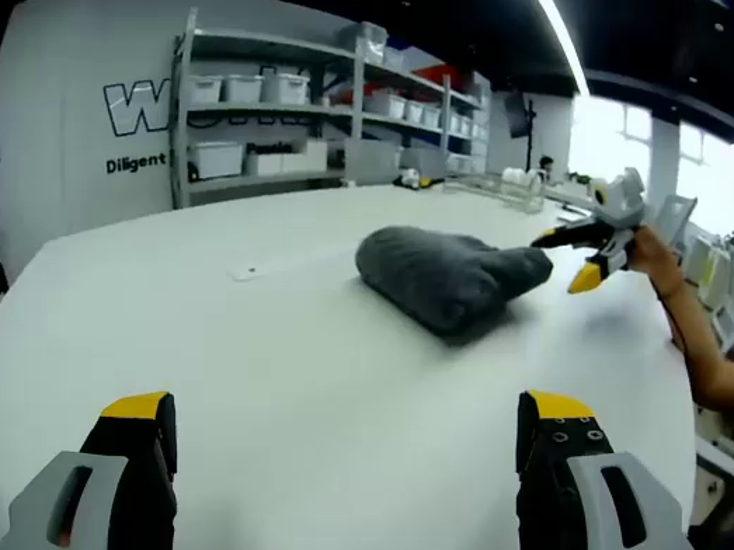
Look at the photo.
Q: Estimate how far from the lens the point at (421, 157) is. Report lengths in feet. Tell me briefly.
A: About 10.8 feet from the camera.
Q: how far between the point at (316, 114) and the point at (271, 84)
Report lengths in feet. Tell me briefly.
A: Approximately 2.6 feet.
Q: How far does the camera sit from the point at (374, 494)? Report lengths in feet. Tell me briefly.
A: Looks like 0.5 feet.
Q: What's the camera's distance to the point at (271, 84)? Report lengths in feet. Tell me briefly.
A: Roughly 6.2 feet.
